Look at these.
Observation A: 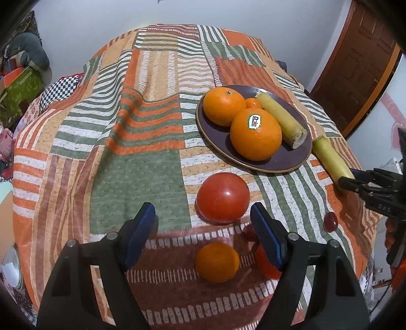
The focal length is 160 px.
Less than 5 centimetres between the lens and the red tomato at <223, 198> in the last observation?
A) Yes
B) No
B) No
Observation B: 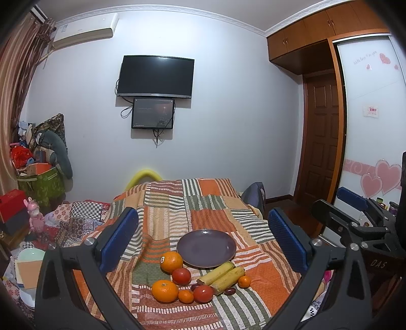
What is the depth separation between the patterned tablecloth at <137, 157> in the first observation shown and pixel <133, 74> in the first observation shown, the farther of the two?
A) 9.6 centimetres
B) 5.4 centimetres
B) 5.4 centimetres
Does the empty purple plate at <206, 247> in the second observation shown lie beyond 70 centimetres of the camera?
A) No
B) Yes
A) No
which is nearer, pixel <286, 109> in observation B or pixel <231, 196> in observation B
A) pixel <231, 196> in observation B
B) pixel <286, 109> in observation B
A) pixel <231, 196> in observation B
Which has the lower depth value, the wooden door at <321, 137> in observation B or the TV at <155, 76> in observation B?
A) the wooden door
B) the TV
B) the TV
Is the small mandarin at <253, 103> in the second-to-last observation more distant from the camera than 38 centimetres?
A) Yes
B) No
B) No
